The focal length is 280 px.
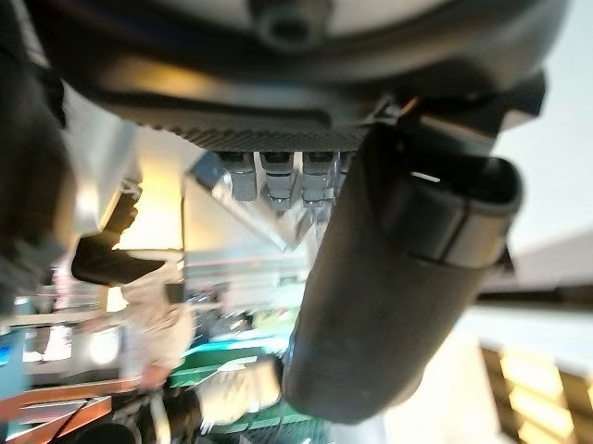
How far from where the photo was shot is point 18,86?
0.571 feet

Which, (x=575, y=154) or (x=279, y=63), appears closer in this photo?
(x=279, y=63)

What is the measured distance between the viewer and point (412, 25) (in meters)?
0.04

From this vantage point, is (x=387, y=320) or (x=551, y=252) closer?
(x=387, y=320)

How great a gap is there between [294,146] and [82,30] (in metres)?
0.05

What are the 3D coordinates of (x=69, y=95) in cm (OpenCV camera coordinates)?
(-19.3, -11.2, 22.7)

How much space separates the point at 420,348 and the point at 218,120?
7.4 centimetres

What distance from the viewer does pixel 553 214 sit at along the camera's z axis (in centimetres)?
27.2

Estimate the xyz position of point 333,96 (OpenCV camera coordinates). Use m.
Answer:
(0.005, -0.027, 0.056)

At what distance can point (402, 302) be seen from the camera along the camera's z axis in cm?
6.3

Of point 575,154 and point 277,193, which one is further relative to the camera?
point 575,154

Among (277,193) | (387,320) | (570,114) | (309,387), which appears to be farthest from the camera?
(570,114)

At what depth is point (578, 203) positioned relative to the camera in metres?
0.24

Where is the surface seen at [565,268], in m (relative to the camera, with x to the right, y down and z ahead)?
(0.247, 0.034, 0.272)

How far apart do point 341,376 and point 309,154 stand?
8.6 centimetres

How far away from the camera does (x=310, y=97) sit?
5.6cm

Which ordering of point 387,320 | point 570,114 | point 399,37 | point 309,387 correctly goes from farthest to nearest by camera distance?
1. point 570,114
2. point 309,387
3. point 387,320
4. point 399,37

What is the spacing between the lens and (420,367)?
79mm

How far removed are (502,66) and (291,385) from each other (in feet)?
0.37

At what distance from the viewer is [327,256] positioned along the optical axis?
0.07 m

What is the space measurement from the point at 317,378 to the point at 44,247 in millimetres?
248

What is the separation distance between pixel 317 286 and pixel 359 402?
5.1 centimetres

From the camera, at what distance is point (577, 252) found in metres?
0.25
